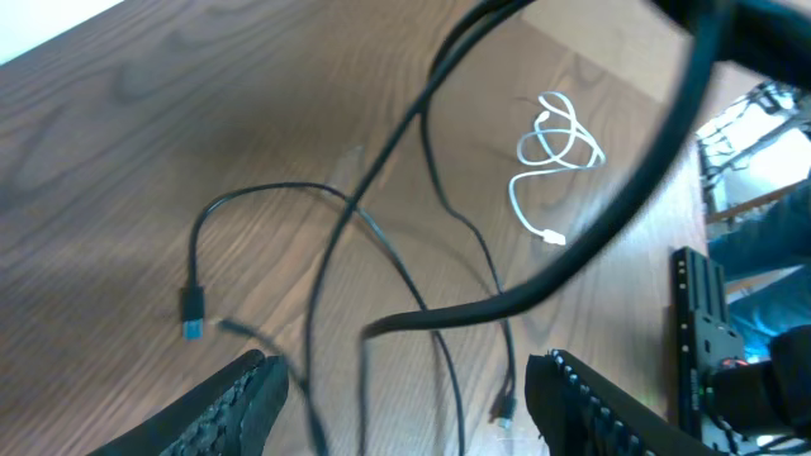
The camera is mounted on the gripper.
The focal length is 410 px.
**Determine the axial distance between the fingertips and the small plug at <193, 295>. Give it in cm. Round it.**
19 centimetres

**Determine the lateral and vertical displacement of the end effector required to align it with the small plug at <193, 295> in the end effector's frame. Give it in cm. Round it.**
17 centimetres to the left, then 12 centimetres down

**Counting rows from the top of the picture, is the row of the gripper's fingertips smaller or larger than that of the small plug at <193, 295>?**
larger

